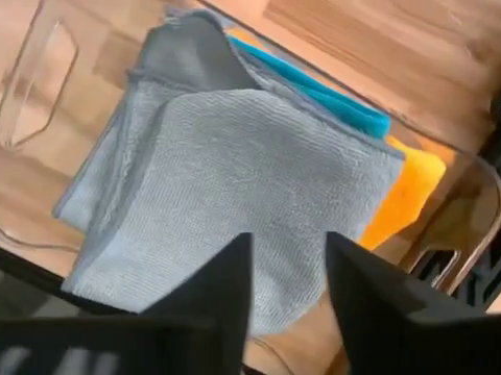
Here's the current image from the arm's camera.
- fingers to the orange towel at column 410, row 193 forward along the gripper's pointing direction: 4 inches
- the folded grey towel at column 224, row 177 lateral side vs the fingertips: left
